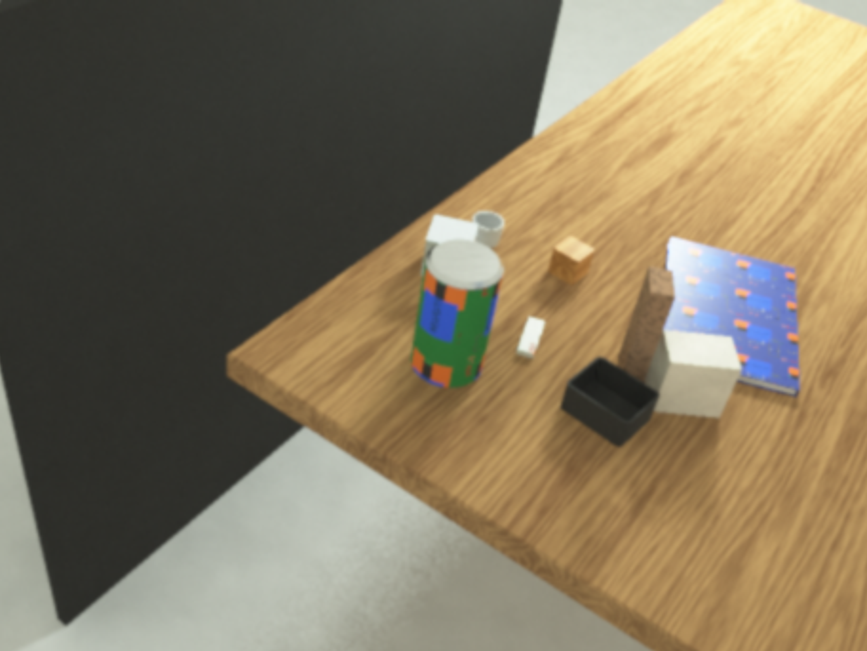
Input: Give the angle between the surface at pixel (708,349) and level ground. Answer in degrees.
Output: 0 deg
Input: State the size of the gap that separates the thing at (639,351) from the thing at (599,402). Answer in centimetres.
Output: 1 centimetre
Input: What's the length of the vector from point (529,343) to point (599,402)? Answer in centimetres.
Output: 9 centimetres
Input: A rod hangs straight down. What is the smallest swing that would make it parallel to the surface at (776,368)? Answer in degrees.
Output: 90 deg
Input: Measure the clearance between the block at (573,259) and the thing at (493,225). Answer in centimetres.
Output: 6 centimetres
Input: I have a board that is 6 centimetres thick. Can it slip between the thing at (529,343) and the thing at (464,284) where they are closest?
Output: nope
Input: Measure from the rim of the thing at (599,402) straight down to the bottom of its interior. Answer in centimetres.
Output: 3 centimetres
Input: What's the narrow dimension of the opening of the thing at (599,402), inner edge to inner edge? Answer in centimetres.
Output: 5 centimetres
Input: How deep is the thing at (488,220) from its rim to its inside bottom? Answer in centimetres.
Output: 2 centimetres
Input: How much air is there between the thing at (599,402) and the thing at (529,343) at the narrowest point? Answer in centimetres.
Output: 5 centimetres
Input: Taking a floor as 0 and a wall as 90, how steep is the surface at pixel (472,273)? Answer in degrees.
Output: 2 deg
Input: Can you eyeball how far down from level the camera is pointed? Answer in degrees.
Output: 41 deg
